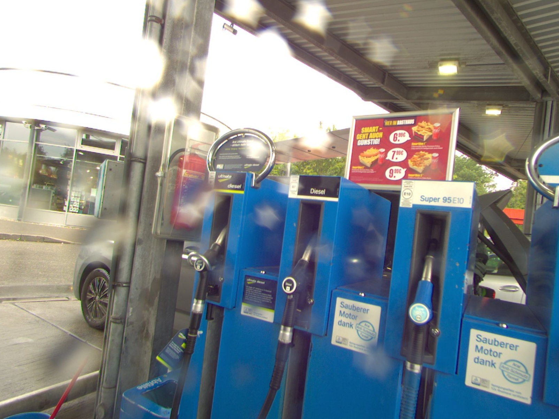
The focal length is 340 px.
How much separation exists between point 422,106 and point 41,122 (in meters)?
15.7

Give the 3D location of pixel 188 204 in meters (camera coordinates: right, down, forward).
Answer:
(-0.49, -0.02, 1.87)

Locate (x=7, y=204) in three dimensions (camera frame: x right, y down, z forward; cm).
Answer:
(-1036, -17, 1355)

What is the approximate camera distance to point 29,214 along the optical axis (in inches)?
522

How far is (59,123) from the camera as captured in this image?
1316 cm

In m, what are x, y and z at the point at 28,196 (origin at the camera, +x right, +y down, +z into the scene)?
(-9.39, -0.45, 13.29)

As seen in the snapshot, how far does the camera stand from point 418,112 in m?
1.33

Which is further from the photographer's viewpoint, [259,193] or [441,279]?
[441,279]

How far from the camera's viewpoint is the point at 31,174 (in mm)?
13346

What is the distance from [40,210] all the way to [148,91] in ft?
45.7

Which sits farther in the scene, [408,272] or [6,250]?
[6,250]

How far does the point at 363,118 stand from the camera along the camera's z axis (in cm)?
132

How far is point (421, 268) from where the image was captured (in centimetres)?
223

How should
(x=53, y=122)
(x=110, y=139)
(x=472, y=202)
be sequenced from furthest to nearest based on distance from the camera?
1. (x=110, y=139)
2. (x=53, y=122)
3. (x=472, y=202)

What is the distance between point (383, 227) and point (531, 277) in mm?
606

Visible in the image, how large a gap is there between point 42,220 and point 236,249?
13.3 m

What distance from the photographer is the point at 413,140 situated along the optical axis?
124 cm

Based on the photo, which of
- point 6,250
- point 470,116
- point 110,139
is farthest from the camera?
point 110,139

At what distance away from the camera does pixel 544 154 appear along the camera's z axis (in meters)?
7.09

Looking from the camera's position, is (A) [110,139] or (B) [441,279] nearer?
(B) [441,279]

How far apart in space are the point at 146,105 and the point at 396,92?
4.64 feet

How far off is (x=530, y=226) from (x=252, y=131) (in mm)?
1140

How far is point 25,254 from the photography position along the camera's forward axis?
25.7 ft
